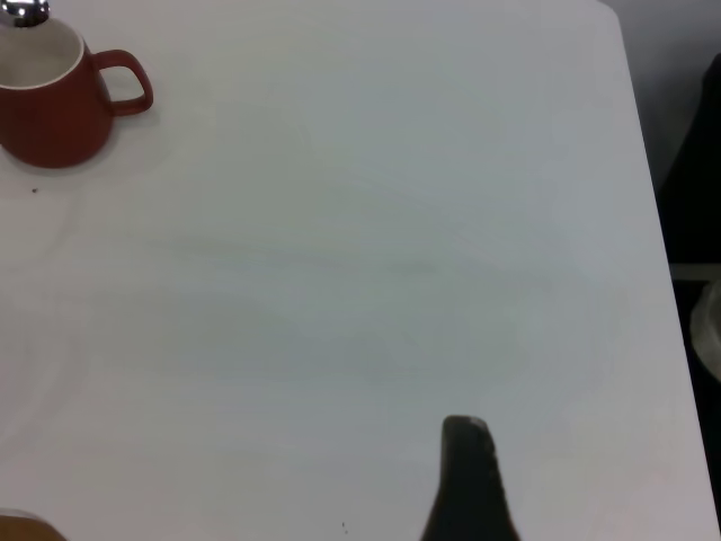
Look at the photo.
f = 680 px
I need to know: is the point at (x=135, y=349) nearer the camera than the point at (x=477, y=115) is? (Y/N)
Y
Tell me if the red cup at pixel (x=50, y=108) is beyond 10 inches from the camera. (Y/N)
Y
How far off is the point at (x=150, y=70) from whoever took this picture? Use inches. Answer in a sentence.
The point at (x=150, y=70) sits about 24.4 inches away.
